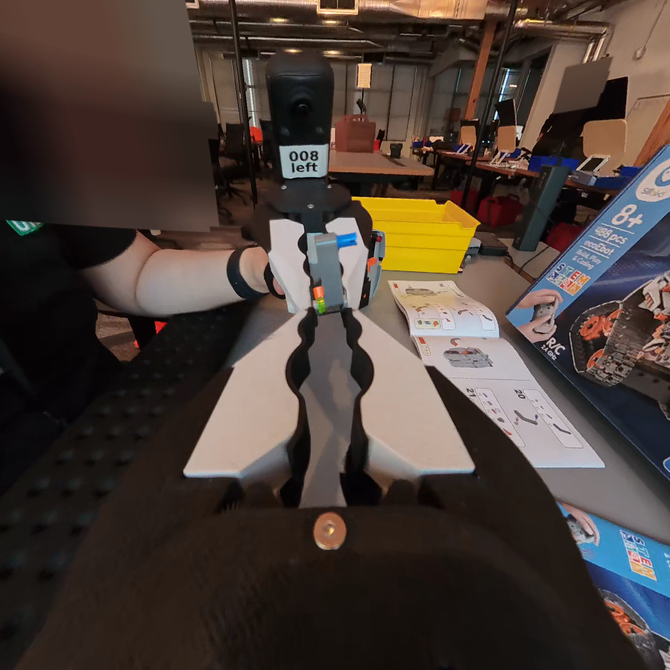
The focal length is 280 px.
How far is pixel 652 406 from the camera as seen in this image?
0.751 ft

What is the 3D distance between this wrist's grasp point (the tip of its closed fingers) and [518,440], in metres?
0.227

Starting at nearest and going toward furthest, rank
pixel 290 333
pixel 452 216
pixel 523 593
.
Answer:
pixel 523 593, pixel 290 333, pixel 452 216

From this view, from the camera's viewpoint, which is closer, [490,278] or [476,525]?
[476,525]

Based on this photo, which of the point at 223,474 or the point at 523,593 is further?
the point at 223,474

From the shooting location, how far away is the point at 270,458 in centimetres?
6.7

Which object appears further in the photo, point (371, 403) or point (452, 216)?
point (452, 216)

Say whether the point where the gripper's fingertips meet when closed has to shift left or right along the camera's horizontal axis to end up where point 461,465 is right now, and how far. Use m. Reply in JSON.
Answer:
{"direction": "right", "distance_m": 0.031}

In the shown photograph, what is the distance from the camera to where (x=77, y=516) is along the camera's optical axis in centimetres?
17.9

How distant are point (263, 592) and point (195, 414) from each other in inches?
1.86

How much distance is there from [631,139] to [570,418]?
630.7 centimetres

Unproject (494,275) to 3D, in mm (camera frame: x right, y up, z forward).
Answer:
(327, 123, 576)

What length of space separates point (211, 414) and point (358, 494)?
17.9 centimetres

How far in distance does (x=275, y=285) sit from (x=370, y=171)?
164.0cm

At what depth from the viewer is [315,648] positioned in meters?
0.038

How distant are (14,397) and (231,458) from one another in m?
0.277

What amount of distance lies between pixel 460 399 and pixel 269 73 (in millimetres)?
218

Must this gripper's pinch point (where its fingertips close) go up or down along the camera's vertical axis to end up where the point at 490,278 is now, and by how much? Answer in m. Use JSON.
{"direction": "up", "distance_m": 0.099}

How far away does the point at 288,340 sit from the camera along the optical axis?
0.108 metres

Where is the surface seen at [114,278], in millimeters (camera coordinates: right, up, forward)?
(-277, 70, 353)

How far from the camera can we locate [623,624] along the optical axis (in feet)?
0.522

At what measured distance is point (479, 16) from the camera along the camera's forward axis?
187.19 inches

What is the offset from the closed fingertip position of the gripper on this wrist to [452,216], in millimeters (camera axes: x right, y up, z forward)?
(270, 258, 490)

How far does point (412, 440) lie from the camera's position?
7.1cm

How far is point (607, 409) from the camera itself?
0.839 feet

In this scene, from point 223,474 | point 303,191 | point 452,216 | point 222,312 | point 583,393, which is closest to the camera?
point 223,474

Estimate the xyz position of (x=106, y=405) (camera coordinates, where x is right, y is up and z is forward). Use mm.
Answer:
(-205, -63, 251)
